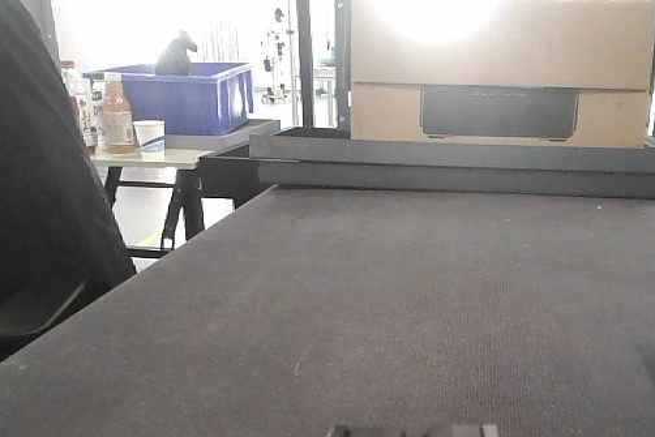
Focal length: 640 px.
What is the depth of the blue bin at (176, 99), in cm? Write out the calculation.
Physical size: about 13.5 cm
Edges: (176, 76), (176, 133)
Size in the image = 133 - 76 = 57 px
Distance = focal length * physical size / size in the image = 640 * 13.5 / 57 = 151.6 cm
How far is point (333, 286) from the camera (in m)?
0.64
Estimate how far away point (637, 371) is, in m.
0.48
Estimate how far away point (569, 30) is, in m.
0.95
